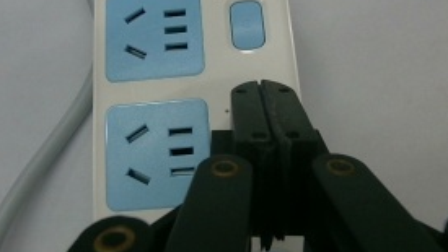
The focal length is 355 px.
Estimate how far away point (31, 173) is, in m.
0.139
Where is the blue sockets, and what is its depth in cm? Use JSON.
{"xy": [150, 33], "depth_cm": 12.4}
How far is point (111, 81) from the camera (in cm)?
12.1
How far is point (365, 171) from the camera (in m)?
0.068
